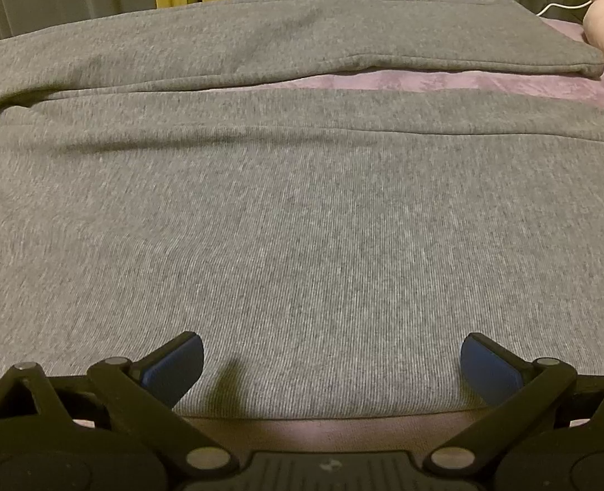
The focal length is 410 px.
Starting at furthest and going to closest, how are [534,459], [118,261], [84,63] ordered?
[84,63], [118,261], [534,459]

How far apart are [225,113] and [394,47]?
183 mm

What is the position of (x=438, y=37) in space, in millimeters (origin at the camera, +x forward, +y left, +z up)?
(379, -140, 218)

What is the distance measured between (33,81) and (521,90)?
1.394 feet

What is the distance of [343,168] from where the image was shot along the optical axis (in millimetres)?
255

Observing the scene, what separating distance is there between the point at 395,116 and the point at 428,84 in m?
0.067

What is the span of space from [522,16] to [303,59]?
378 millimetres

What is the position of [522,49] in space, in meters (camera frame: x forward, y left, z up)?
(0.384, -0.245, 0.222)

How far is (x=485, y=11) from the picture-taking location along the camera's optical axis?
17.92 inches

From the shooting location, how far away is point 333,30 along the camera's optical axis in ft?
1.241

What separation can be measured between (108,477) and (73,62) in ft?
1.101

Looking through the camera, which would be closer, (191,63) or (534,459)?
(534,459)

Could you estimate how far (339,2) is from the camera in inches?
17.32

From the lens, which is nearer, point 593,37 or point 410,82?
point 410,82

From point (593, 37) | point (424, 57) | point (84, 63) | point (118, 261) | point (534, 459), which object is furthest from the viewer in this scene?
point (593, 37)

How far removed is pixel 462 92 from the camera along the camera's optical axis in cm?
30.6

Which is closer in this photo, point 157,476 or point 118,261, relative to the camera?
point 157,476

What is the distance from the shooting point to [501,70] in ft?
1.155

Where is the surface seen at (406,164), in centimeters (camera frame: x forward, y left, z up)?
(25.5, -6.6, 5.2)

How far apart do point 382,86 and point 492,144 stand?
0.327 feet

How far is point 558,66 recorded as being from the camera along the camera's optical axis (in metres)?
0.366

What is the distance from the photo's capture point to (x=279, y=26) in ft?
1.262

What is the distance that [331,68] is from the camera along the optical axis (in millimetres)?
329
